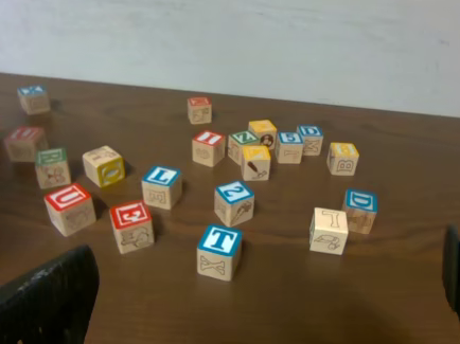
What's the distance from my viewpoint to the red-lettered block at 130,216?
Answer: 11.7 inches
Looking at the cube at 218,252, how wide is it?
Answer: 1.3 inches
